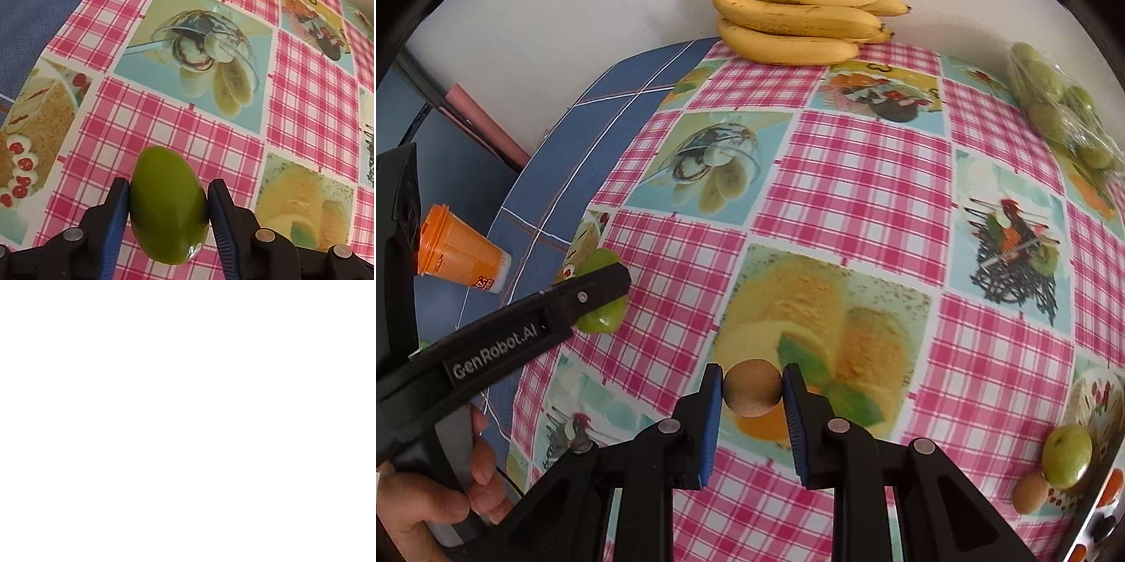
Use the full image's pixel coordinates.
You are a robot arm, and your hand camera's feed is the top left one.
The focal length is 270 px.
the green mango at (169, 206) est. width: 3.5 cm
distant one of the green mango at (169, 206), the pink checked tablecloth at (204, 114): the pink checked tablecloth
